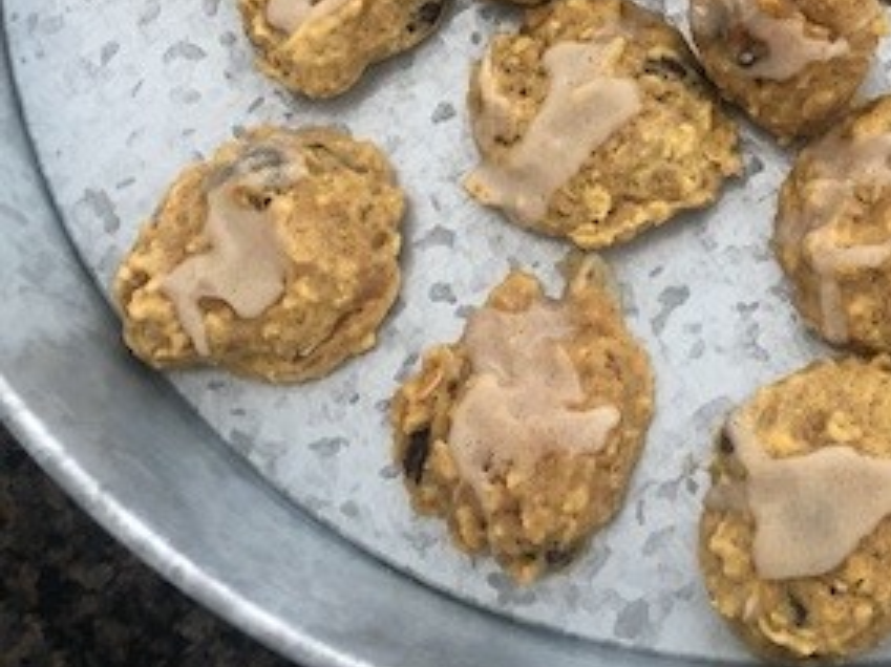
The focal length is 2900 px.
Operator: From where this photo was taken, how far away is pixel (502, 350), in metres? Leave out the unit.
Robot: 0.563
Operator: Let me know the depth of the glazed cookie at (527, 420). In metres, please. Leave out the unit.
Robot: 0.554
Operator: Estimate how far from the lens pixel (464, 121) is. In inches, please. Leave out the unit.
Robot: 23.5
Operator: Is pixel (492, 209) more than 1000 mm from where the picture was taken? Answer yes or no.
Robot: no
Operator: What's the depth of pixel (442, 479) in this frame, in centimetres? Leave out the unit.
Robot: 55.8
